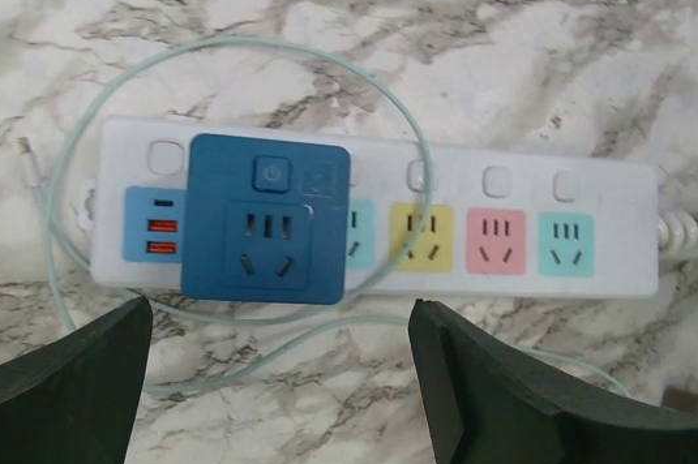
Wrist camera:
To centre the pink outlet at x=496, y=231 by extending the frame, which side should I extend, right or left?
right
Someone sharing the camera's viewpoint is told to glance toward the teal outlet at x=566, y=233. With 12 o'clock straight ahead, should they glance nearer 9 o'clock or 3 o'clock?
3 o'clock
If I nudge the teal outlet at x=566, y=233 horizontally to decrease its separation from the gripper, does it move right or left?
left
